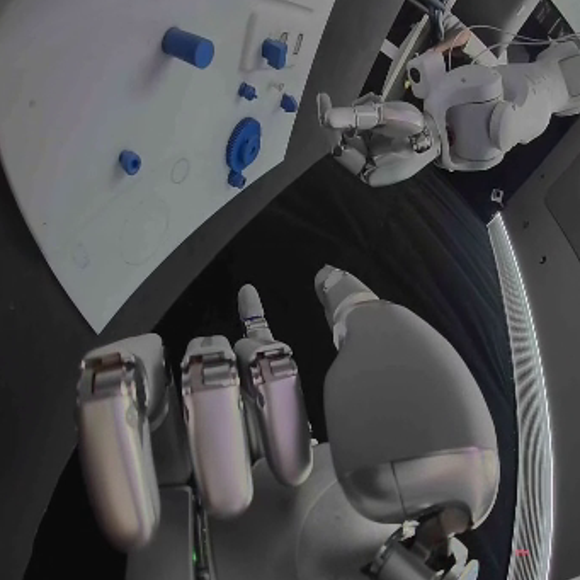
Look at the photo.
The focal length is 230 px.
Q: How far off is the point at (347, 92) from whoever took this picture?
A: 526 mm
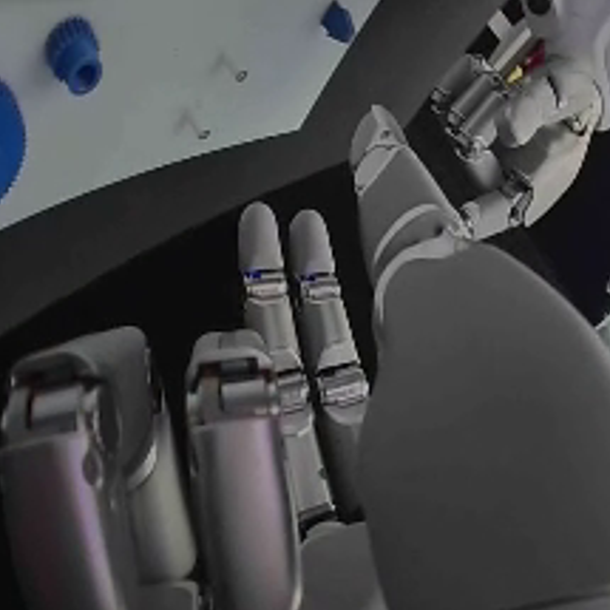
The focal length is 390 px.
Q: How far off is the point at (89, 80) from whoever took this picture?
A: 142 mm
